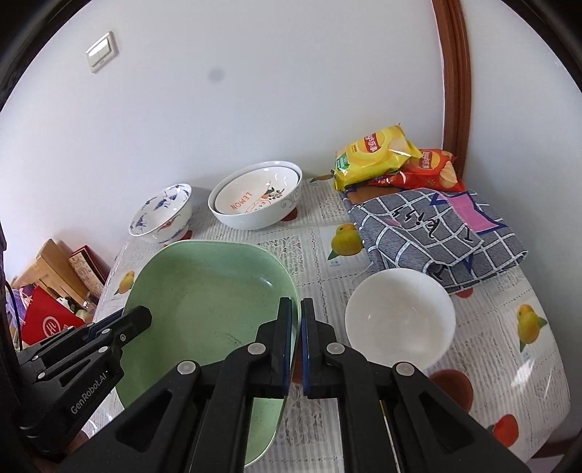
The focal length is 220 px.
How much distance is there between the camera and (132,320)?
12.7 centimetres

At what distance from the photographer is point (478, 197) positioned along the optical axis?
31.8 cm

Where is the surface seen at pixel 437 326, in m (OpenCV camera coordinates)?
(0.157, 0.088, 0.201)

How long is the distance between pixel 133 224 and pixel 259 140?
1.193 feet

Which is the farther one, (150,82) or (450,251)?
(150,82)

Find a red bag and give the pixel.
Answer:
(47,317)

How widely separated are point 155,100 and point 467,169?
0.816 meters

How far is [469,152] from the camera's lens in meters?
0.429

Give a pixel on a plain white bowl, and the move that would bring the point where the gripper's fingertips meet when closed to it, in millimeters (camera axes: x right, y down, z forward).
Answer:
[400, 317], offset (134, 53, 127)

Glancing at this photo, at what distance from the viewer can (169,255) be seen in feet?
0.526

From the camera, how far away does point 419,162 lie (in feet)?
1.260

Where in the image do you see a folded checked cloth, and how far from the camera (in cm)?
[437, 229], 30.2 cm

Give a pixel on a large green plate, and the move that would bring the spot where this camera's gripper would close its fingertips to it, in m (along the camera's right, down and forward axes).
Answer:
(207, 295), offset (-0.068, -0.001, 0.029)

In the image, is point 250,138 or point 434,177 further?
point 250,138

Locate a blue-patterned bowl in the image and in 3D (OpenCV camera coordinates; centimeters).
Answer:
[162, 213], at (-34.9, -9.0, 50.7)

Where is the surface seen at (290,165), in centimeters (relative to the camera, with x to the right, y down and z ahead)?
(-1.1, -17.5, 45.6)

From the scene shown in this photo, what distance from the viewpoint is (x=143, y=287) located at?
0.150 meters

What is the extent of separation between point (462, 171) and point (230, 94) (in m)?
0.637

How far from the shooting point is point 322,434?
7.14 inches

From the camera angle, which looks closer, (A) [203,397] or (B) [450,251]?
(A) [203,397]

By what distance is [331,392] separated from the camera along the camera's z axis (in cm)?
6.4

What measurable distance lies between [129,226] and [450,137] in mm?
846
